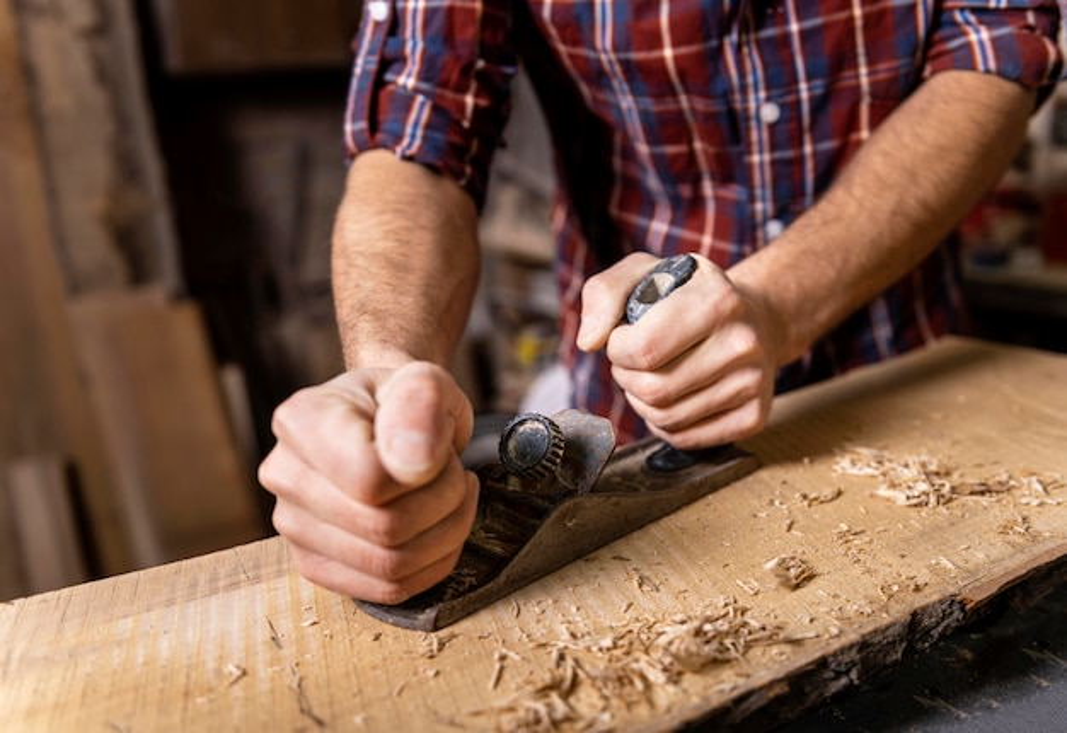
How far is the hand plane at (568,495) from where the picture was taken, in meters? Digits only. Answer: 0.699
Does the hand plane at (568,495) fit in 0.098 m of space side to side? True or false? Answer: true
